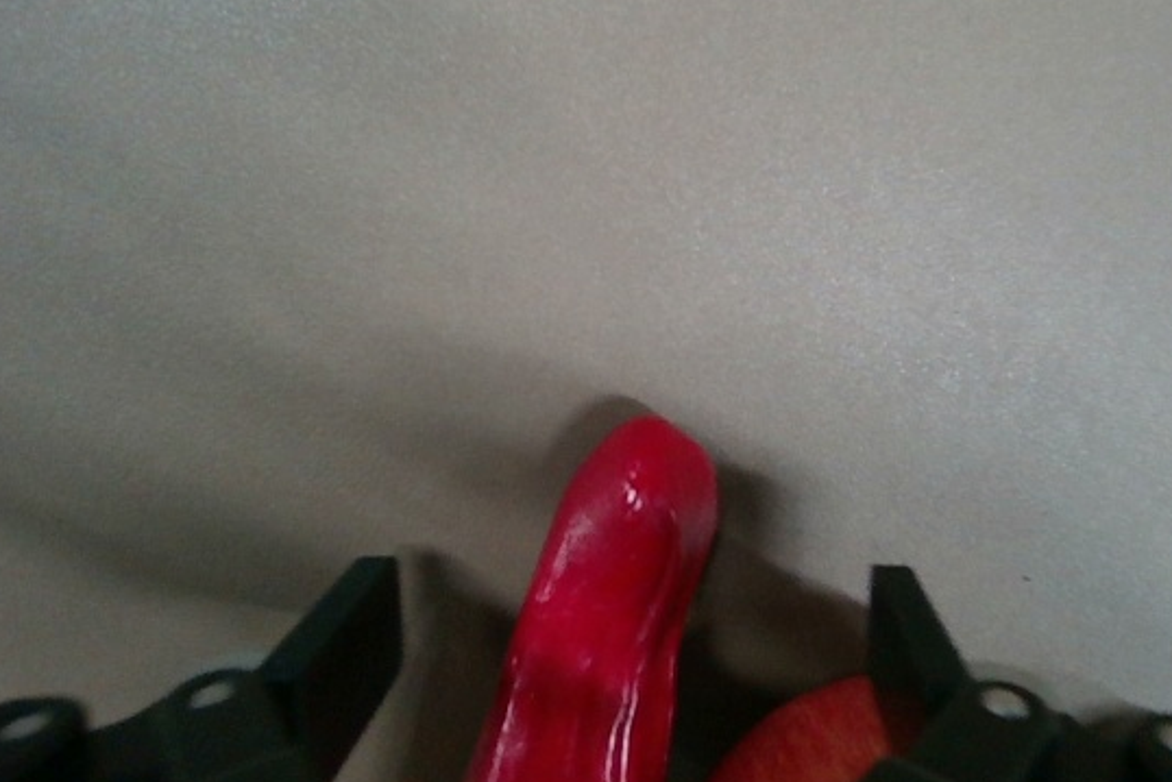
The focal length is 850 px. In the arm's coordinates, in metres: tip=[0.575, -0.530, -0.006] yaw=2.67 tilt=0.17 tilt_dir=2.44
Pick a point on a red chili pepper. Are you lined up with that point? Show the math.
Red chili pepper: pixel (578, 730)
Where the gripper would land: (635, 618)
Gap right in the picture ≈ -0.013 m
Gap up in the picture ≈ -0.002 m
Picture right, in the arm's axes = (cos(yaw), sin(yaw)) = (cos(2.67), sin(2.67)) = (-0.891, 0.454)
Picture up, in the arm's axes = (-sin(yaw), cos(yaw)) = (-0.454, -0.891)
Move = gap right × picture right + gap up × picture up = -0.013 × (-0.891, 0.454) + (-0.002) × (-0.454, -0.891) = (0.012, -0.004) m
Target = tip + move = (0.575, -0.530) + (0.012, -0.004) = (0.587, -0.534) m
Distance to move = √(0.012² + (-0.004)²) = 0.013 m
Lined up (within 0.02 m)? 0.013 < 0.02, so yes
